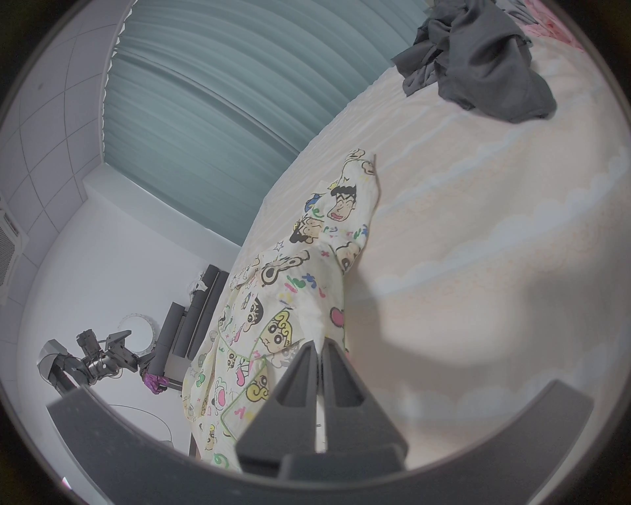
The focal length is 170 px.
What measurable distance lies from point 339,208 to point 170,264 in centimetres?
260.6

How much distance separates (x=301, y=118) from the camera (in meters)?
1.080

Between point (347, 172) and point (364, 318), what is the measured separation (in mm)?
185

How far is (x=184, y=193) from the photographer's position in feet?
5.683

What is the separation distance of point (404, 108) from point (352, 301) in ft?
1.064

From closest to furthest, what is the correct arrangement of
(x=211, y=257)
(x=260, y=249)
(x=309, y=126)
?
(x=260, y=249)
(x=309, y=126)
(x=211, y=257)

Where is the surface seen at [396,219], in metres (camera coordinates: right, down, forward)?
(0.067, -0.027, 0.130)

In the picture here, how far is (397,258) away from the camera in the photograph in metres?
0.113

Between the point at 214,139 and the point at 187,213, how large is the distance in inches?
49.75

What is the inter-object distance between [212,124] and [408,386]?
1.827 metres

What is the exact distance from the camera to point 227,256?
2.294 metres

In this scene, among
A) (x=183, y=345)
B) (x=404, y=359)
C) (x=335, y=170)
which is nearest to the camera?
(x=404, y=359)

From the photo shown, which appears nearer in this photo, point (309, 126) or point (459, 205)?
point (459, 205)

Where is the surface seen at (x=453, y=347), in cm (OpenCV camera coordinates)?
(6.5, 4.5, 6.0)

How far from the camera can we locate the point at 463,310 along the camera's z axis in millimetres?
64

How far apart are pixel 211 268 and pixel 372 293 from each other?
8.002 feet

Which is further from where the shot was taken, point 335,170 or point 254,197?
point 254,197

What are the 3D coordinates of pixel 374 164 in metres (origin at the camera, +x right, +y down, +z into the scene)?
(0.080, -0.118, 0.206)

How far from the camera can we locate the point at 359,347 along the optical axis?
0.100 meters

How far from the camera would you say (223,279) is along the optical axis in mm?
2115

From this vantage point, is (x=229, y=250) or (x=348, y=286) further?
(x=229, y=250)

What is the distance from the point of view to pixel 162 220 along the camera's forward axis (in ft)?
5.825

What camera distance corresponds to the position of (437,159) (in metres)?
0.120
